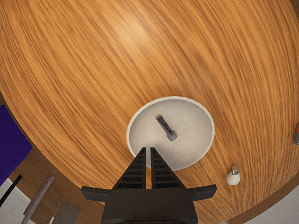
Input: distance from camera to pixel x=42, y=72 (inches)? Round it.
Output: roughly 6 in
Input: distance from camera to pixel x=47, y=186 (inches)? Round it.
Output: roughly 45 in
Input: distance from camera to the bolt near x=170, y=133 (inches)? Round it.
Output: roughly 6 in
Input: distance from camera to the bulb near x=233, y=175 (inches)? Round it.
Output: roughly 7 in
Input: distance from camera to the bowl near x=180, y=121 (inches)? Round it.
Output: roughly 7 in
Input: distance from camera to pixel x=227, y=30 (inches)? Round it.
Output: roughly 5 in
